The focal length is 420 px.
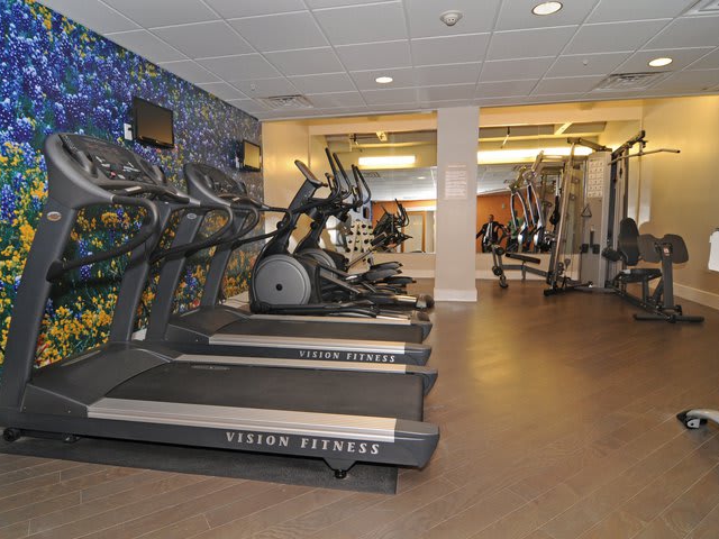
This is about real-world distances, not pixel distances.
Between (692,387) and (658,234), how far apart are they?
4.66 m

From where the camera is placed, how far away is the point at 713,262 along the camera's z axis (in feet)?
6.93

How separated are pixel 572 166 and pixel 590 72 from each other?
262cm

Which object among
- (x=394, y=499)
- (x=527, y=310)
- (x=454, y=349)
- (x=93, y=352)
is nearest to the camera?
(x=394, y=499)

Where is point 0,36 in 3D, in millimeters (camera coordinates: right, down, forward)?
(-2088, -1355, 2415)

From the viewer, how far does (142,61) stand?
12.0 ft

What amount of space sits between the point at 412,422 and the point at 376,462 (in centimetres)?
22

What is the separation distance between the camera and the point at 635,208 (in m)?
7.22

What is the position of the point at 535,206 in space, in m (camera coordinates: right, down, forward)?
(2.71, -0.98, 6.61)

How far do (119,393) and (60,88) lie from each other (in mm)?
2149

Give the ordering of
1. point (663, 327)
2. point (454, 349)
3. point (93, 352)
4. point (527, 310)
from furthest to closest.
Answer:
point (527, 310) > point (663, 327) > point (454, 349) > point (93, 352)

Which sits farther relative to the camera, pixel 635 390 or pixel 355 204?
pixel 355 204

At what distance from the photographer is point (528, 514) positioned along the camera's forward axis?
1591 mm

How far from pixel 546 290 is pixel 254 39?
201 inches

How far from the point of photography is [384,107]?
537 cm

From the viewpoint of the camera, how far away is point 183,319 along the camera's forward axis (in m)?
3.17

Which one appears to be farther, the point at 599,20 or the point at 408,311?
the point at 408,311

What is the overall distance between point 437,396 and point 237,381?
120cm

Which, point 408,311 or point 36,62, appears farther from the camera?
point 408,311

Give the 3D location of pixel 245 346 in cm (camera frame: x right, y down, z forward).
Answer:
(-82, 55, 302)

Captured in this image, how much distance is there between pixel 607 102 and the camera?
6.92 meters

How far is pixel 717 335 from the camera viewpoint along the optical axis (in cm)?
406

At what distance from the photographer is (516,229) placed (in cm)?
735
